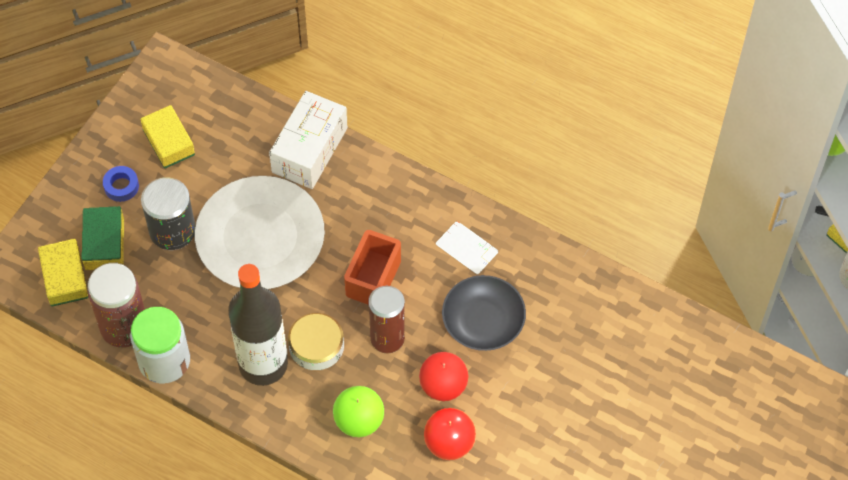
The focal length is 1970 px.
1. What distance is the surface at (167, 400) from the camera at?
3.01 m.
2. What distance is the can at pixel (316, 341) from the camera at?
2.99 m.
3. What distance is the bin at pixel (372, 265) from the camera at?
3.09 m.
4. What distance is the sponge at pixel (63, 272) from the camera at?
3.05 m.
5. What distance is the surface at (383, 135) from the camera at?
4.25 m.
6. What distance is the surface at (494, 188) from the camera at?
4.19 m.
7. What is the distance between the camera and the surface at (94, 372)?
3.99 m.
8. Checking: how far is the can at pixel (316, 341) from the sponge at pixel (63, 272)?
0.41 m.
